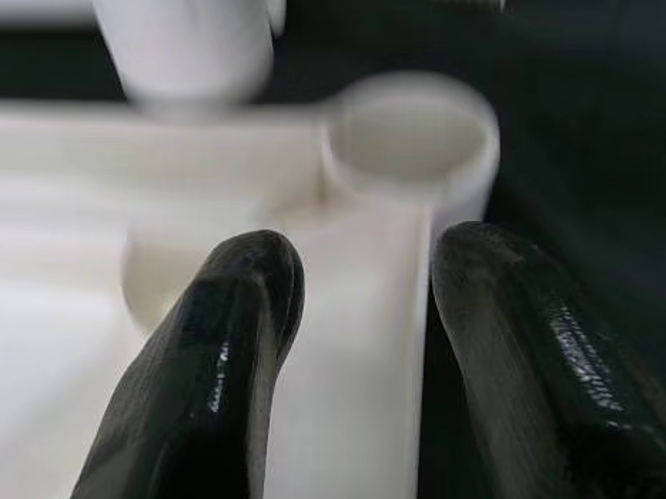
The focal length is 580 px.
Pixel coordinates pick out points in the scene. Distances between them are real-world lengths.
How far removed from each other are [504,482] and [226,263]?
4.4 cm

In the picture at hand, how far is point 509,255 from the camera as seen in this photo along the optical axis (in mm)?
77

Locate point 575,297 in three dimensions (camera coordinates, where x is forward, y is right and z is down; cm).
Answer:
(7.1, 2.9, 0.6)

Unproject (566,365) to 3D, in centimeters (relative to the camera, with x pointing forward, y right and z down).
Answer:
(6.3, 2.5, 1.2)

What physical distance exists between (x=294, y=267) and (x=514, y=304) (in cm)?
4.0

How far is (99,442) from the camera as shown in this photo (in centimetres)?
6.2

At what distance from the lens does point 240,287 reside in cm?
7.2

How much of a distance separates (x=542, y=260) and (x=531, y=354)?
16 millimetres

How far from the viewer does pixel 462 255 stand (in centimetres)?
8.5

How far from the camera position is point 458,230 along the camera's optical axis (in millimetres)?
93

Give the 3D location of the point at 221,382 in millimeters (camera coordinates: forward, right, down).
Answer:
(63, -12, 14)

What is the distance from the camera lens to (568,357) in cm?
6.4

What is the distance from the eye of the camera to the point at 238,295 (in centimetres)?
7.1

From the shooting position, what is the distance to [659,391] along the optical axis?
0.06 m

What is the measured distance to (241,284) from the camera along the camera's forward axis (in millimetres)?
73
